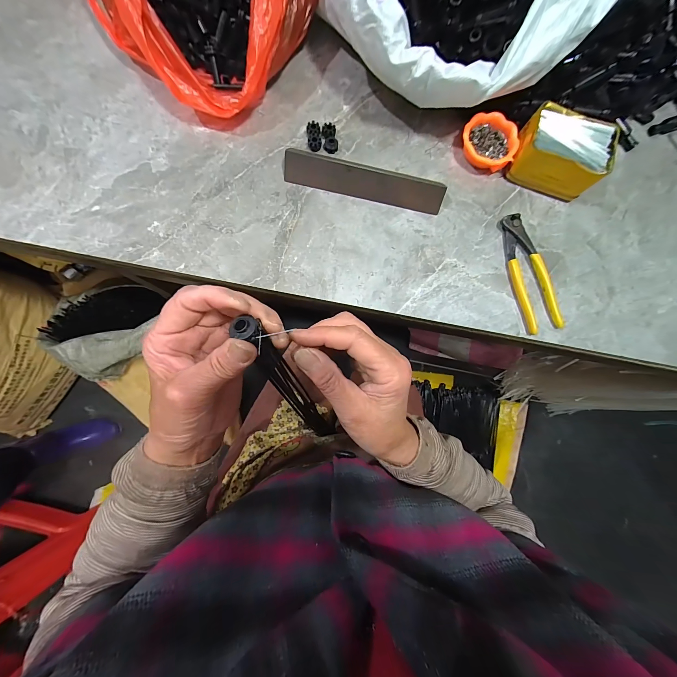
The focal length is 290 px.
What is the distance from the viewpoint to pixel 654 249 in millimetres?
444

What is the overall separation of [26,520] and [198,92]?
1289mm

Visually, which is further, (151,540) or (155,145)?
(155,145)

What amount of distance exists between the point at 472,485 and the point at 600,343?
27.9cm

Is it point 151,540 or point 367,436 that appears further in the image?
point 151,540

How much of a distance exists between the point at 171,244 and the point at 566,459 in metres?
1.67

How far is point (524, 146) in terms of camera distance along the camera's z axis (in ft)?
1.31

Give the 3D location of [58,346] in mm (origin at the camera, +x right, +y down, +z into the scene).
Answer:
(-584, 16, 604)

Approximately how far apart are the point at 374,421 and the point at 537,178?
1.433 ft

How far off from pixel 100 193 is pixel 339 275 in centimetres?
33.1

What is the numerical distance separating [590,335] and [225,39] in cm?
63.8

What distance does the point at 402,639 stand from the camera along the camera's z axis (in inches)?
6.50

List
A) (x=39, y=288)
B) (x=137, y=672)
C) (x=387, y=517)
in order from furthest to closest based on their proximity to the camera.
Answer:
1. (x=39, y=288)
2. (x=387, y=517)
3. (x=137, y=672)

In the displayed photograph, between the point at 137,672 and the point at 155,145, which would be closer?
the point at 137,672

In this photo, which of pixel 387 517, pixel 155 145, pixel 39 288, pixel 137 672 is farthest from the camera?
pixel 39 288

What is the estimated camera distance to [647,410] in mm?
661

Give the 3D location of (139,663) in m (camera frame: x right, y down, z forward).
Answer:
(-0.104, 0.170, 0.152)

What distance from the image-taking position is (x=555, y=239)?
1.393 ft

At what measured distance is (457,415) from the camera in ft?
3.59

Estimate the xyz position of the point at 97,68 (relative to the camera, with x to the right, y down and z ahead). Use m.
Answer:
(-0.336, -0.376, 0.404)

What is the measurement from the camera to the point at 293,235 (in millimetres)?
391

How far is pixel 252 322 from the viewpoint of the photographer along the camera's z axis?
0.19 meters

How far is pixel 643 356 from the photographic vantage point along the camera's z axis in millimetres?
396
